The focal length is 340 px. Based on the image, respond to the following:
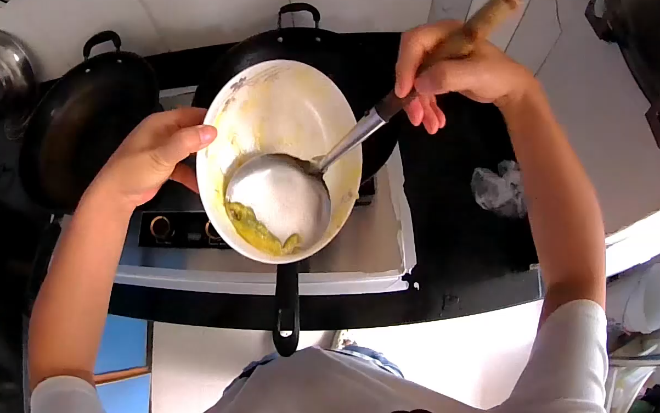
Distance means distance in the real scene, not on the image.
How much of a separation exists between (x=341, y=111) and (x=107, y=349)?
1319mm

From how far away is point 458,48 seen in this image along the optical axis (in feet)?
0.702

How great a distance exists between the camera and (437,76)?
21.7 centimetres

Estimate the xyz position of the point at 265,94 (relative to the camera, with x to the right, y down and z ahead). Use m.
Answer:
(-0.063, -0.113, 0.322)

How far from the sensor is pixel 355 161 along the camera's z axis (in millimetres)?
390

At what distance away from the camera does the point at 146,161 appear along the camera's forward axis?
239 mm

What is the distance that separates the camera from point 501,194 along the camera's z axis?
585 mm

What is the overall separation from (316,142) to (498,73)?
0.216 metres

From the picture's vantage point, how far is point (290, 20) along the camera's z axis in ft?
2.034

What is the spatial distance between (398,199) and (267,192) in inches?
12.92

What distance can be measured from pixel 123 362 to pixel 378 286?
3.749ft

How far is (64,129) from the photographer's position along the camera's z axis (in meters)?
0.472

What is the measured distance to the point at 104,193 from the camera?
0.774ft

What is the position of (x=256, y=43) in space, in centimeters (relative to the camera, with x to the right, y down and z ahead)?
(-12.0, -28.6, 53.4)

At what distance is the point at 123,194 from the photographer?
24.7 centimetres

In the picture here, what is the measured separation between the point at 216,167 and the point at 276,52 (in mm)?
350

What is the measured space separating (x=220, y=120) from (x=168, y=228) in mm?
349

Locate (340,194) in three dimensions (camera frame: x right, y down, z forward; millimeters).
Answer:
(13, -14, 391)
